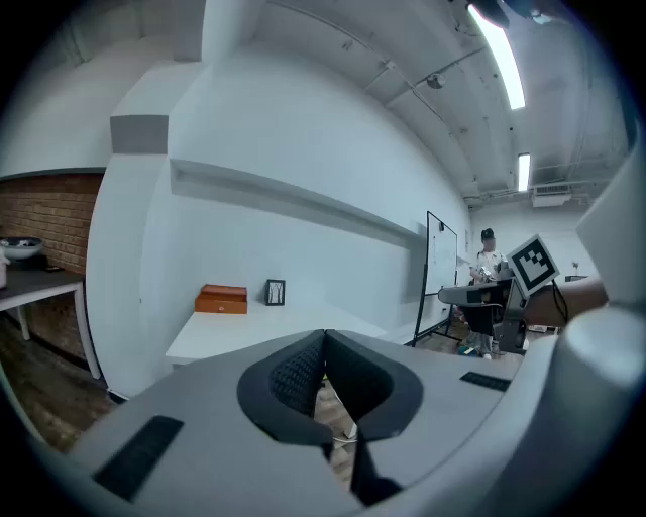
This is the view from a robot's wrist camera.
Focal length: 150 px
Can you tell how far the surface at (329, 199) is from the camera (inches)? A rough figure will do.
45 inches

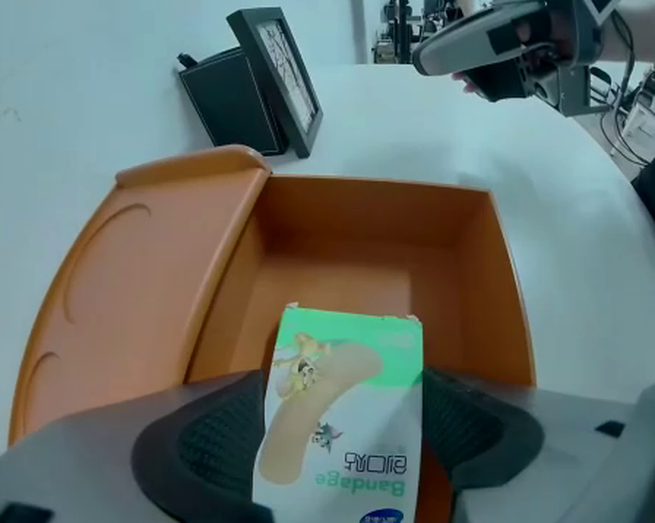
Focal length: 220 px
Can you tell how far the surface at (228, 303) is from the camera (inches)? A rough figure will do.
5 inches

